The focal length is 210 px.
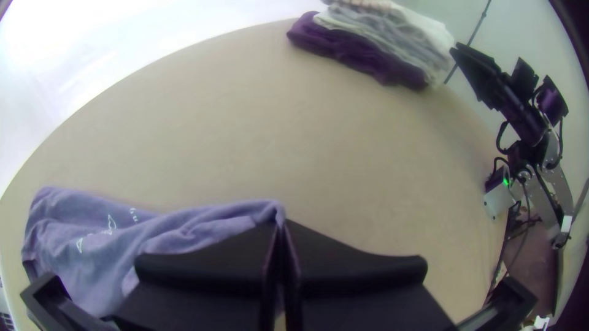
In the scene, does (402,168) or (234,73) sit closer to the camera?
(402,168)

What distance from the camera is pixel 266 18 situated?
0.576m

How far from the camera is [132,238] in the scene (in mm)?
174

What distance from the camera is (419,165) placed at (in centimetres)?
27.2

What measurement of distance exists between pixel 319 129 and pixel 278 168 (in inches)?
3.46

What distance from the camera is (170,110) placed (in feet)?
0.937

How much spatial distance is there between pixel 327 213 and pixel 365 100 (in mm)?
222

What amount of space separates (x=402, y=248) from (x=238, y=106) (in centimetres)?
29.0

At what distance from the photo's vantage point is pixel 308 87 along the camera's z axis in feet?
1.090

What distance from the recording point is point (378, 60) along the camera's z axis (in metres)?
0.341

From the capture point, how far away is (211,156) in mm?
250

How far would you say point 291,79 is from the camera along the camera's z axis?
34.0 centimetres

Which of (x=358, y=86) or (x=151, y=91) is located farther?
(x=358, y=86)

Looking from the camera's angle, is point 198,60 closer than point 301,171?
No

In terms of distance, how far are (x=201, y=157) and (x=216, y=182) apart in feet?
0.136

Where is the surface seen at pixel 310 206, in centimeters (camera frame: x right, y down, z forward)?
(3.3, 4.0, 22.8)

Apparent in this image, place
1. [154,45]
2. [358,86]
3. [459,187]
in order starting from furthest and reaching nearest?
[154,45], [358,86], [459,187]

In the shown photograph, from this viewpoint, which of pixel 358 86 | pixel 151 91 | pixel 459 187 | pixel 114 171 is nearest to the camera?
pixel 114 171

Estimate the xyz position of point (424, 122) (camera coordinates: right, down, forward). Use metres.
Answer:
(0.272, -0.088, 0.325)

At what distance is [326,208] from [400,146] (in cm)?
16.4

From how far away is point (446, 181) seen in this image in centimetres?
26.3

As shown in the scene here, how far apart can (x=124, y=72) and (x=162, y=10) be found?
189mm

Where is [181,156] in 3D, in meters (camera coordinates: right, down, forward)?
(-0.124, -0.016, 0.247)
